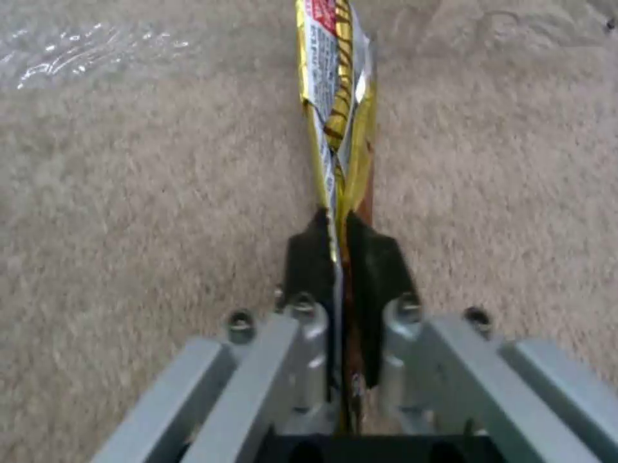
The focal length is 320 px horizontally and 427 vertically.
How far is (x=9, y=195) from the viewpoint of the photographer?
15.0 centimetres

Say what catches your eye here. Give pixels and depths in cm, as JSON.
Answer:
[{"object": "carpet", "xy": [128, 212], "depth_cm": 15.3}]

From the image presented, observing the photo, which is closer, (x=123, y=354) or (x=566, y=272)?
(x=123, y=354)

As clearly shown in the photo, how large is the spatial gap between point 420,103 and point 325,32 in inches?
3.31

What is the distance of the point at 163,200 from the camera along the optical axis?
158mm

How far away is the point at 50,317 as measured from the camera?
0.426ft

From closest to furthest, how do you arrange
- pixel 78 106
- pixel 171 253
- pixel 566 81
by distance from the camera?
pixel 171 253 < pixel 78 106 < pixel 566 81

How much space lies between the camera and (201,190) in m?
0.161

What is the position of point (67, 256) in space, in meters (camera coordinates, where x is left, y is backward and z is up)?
(0.110, -0.141, -0.007)

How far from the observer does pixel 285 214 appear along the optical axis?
0.523 ft

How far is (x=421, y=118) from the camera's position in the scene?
0.194 meters

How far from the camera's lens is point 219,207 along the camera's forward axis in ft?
0.517

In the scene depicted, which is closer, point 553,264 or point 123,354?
point 123,354

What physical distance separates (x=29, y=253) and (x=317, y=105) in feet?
0.453

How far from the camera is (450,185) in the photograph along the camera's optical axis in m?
0.175

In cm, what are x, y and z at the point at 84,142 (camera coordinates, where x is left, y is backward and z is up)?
(12.1, -16.7, 3.7)

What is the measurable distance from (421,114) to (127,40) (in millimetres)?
189
